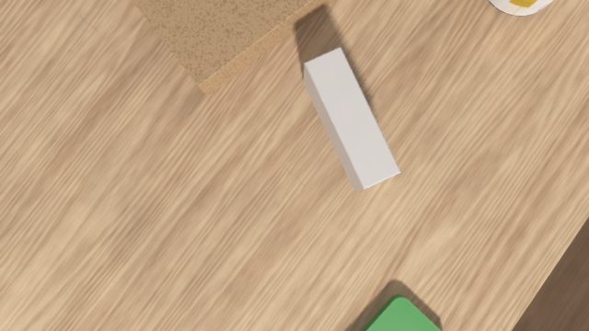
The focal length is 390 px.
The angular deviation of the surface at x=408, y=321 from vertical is 90°.
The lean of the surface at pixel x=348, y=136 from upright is 90°.
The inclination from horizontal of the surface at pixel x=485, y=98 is 0°.
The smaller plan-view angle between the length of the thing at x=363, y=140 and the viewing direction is 21°.
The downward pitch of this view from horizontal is 85°.
